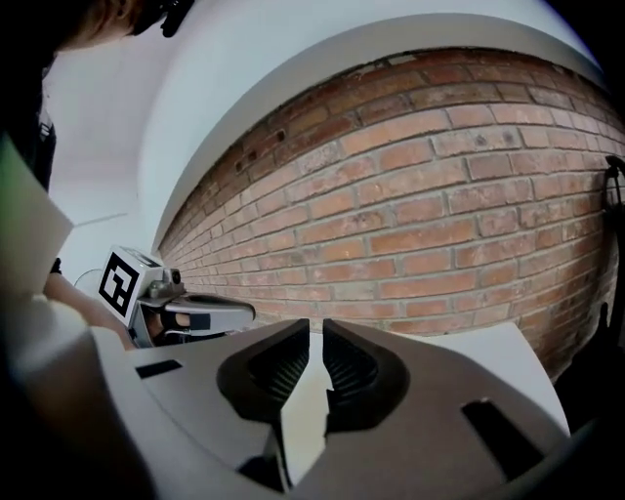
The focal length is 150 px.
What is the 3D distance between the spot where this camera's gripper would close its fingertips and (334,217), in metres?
0.278

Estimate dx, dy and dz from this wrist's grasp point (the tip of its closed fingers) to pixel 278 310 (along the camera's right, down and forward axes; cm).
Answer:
(-12.8, 18.3, 42.6)

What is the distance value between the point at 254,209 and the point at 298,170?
0.200m

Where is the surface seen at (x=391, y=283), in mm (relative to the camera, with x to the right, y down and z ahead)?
(183, 84, 323)

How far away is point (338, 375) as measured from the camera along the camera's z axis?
0.290ft

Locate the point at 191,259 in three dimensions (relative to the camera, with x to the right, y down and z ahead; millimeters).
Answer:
(-852, 75, 856)

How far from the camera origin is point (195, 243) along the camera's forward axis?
2.478ft

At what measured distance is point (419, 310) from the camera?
305 millimetres

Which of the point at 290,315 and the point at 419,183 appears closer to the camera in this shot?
the point at 419,183

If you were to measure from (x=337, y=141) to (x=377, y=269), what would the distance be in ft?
1.028

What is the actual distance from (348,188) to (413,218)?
6.09 inches

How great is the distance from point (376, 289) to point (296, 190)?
0.326 meters

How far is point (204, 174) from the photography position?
0.481 meters

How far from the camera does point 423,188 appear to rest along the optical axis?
24.5 cm

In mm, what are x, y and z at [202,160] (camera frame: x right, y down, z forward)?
(-380, -300, 388)

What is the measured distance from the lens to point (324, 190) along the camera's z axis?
1.116 feet

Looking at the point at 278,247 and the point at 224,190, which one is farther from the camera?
the point at 224,190

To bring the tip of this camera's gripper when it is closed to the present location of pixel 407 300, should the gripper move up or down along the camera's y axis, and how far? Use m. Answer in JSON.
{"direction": "down", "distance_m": 0.073}

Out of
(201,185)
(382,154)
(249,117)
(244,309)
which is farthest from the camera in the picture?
(201,185)

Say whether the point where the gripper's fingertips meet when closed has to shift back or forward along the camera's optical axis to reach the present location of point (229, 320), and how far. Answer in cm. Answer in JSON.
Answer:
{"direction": "forward", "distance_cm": 4.3}

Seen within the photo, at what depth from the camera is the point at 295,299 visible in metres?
0.474

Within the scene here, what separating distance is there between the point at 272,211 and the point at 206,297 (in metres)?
0.302

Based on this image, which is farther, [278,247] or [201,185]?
[201,185]

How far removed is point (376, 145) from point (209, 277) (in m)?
0.993

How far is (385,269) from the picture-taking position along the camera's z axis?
32.2cm

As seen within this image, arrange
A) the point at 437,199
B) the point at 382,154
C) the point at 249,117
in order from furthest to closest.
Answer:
the point at 249,117
the point at 382,154
the point at 437,199

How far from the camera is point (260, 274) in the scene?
20.69 inches
